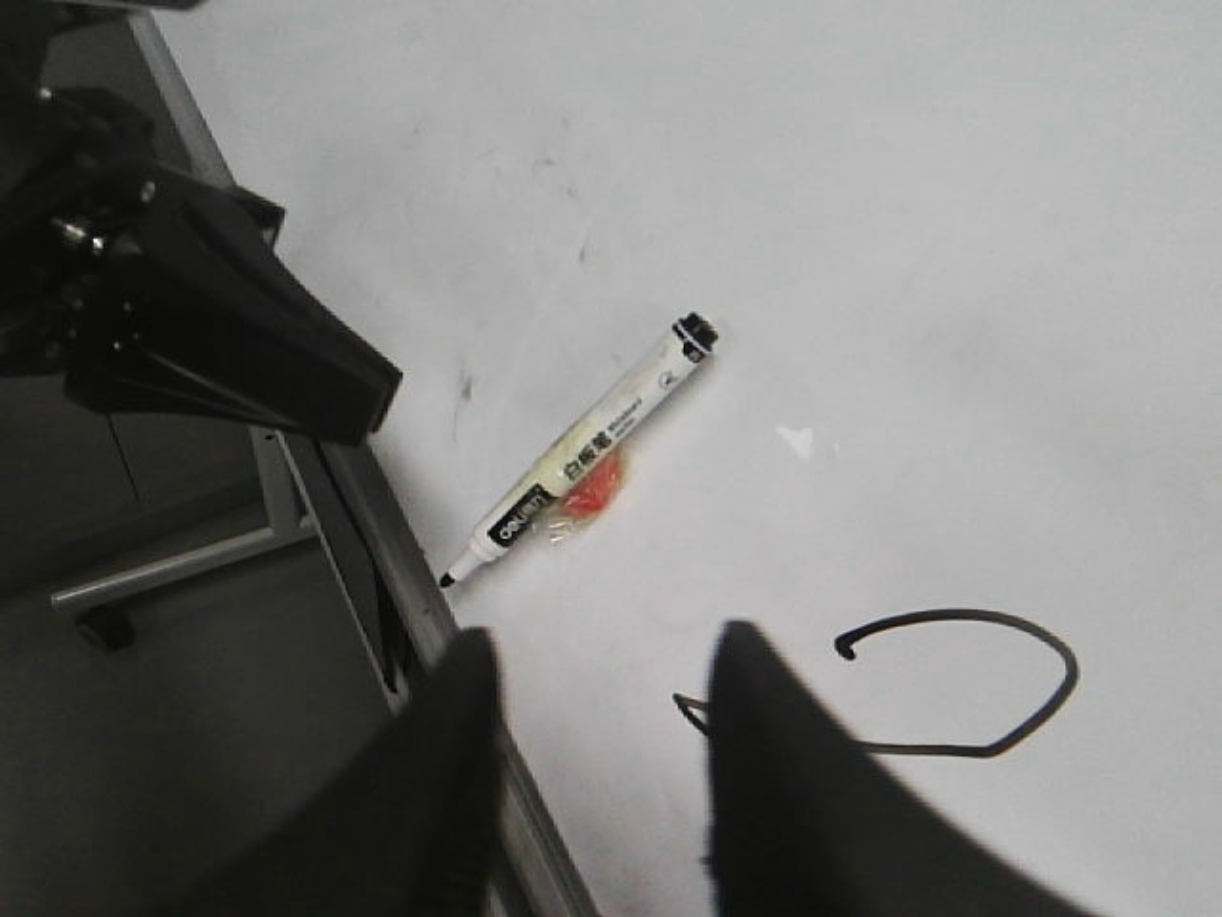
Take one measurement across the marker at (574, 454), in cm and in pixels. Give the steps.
Physical size: about 13.6 cm
Edge pixels: (441, 585), (707, 324)
Size in the image = sqrt((707 - 441)^2 + (585 - 324)^2) = 373 px
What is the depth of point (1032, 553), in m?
0.252
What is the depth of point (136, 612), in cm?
130.1
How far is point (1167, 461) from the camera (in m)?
0.239
